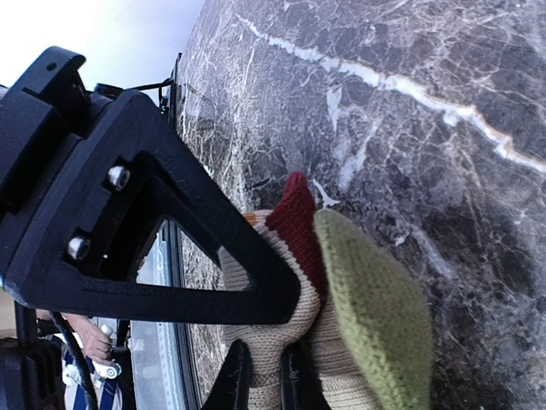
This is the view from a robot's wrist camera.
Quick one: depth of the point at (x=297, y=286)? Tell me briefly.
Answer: The range from the camera to the point at (x=297, y=286) is 9.0 cm.
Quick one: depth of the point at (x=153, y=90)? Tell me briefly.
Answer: The range from the camera to the point at (x=153, y=90) is 58.9 cm.
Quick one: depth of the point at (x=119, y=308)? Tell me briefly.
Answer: The range from the camera to the point at (x=119, y=308) is 6.5 cm.
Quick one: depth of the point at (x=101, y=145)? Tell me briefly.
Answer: The range from the camera to the point at (x=101, y=145) is 6.6 cm.
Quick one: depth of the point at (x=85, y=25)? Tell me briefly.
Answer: The range from the camera to the point at (x=85, y=25) is 42.7 cm.
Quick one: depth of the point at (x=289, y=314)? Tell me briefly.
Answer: The range from the camera to the point at (x=289, y=314) is 8.8 cm.
